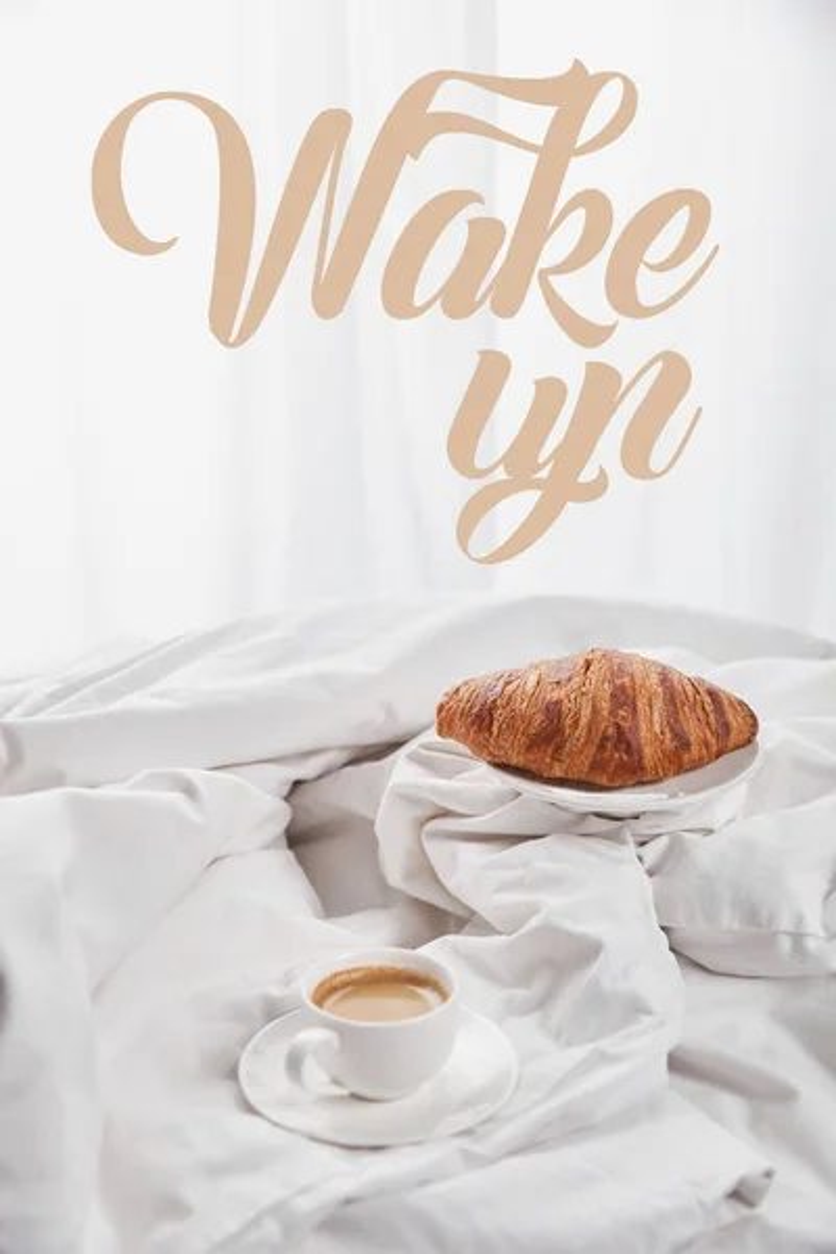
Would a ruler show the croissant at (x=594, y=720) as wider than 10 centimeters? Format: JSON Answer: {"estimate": false}
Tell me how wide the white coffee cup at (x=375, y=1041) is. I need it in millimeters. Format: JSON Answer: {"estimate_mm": 63}
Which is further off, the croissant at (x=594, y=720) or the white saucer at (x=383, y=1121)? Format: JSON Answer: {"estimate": "croissant"}
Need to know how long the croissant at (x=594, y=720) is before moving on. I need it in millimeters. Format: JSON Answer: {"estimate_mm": 161}
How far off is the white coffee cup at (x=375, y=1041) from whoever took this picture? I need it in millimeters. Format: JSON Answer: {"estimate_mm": 988}
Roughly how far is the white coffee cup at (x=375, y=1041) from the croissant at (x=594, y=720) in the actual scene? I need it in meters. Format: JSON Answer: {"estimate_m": 0.257}
